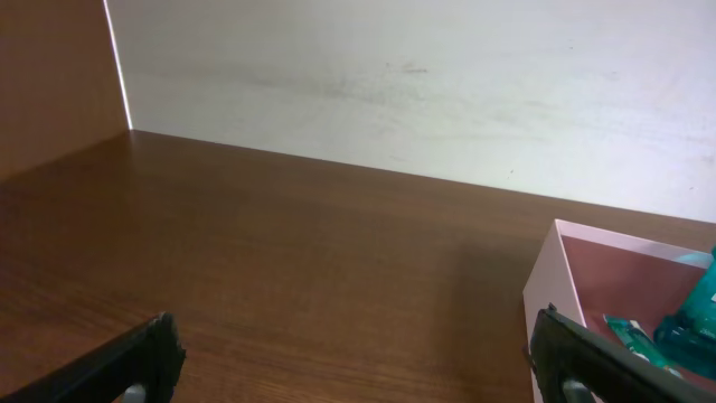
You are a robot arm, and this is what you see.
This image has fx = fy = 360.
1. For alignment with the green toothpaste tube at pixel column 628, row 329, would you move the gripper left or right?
Relative to the end effector, the green toothpaste tube at pixel column 628, row 329 falls on the right.
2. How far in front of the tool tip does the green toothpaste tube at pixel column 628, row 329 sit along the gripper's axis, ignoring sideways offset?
Ignoring sideways offset, the green toothpaste tube at pixel column 628, row 329 is ahead of the fingertips along the approach axis by 18cm.
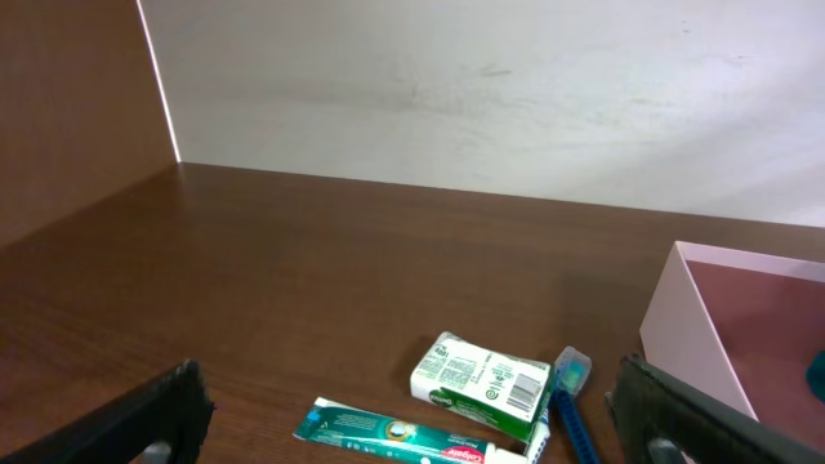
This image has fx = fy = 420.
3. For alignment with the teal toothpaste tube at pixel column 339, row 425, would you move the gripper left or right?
Relative to the end effector, the teal toothpaste tube at pixel column 339, row 425 falls on the left.
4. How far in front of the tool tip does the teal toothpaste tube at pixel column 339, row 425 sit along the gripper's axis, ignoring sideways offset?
Ignoring sideways offset, the teal toothpaste tube at pixel column 339, row 425 is ahead of the fingertips along the approach axis by 12cm.
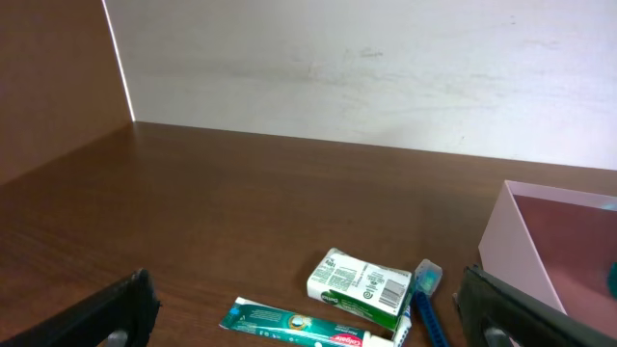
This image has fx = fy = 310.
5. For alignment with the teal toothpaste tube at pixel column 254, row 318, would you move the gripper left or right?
Relative to the end effector, the teal toothpaste tube at pixel column 254, row 318 falls on the left.
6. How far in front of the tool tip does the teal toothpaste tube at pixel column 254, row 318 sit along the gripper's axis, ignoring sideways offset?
Ignoring sideways offset, the teal toothpaste tube at pixel column 254, row 318 is ahead of the fingertips along the approach axis by 12cm.
